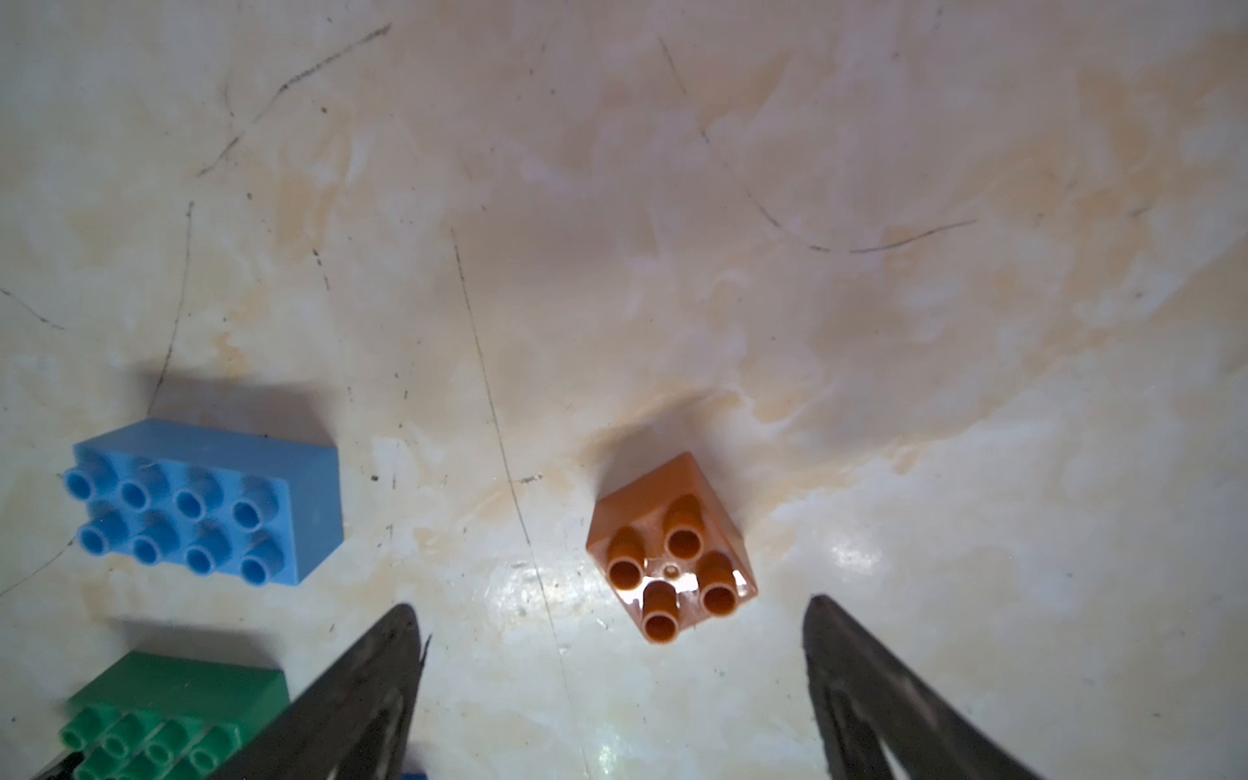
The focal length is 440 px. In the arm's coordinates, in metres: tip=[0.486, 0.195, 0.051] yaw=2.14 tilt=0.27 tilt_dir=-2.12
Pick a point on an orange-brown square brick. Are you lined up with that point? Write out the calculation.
Orange-brown square brick: at (670, 546)
Spot straight below the gripper: (619, 585)
Error right in the image ≈ 0.012 m
Error up in the image ≈ 0.011 m
Image right, in the arm's axes = (cos(yaw), sin(yaw)) = (cos(2.14), sin(2.14)) = (-0.539, 0.842)
Image up, in the arm's axes = (-sin(yaw), cos(yaw)) = (-0.842, -0.539)
Move = error right · image right + error up · image up = 0.012 · (-0.539, 0.842) + 0.011 · (-0.842, -0.539) = (-0.016, 0.004) m
Goal = tip + move = (0.486, 0.195) + (-0.016, 0.004) = (0.470, 0.199) m
Distance to move = √((-0.016)² + 0.004²) = 0.016 m
Lined up (within 0.02 m)? 0.016 < 0.02, so yes
